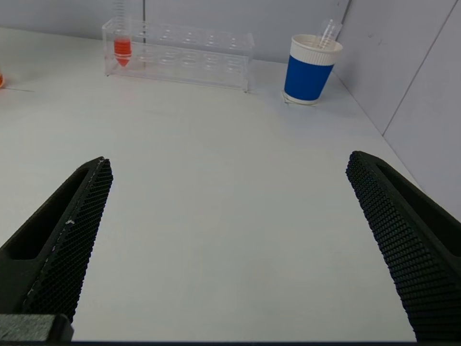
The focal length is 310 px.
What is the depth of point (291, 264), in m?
0.259
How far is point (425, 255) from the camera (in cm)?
8.1
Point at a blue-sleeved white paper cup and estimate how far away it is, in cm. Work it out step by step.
Position in the image: (312, 60)
Edge pixels: (307, 104), (316, 48)
Size in the image = √((316 − 307)² + (104 − 48)²) = 57 px
True size ≈ 8.6 cm
Depth = focal length × true size / size in the image = 310 × 8.6 / 57 = 46.8 cm
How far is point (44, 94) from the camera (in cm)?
43.9
